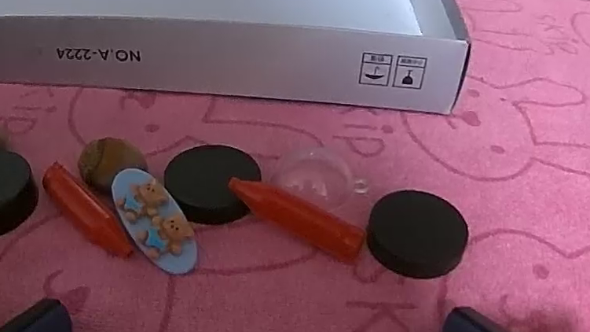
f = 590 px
Q: If you pull the bear-print clip toward the centre of the photo, on which side of it are you, right or left?
1. left
2. right
A: 2
Q: To group a napkin with the bear-print clip, which side of the photo, right or left, should it be placed on?
1. left
2. right
A: 1
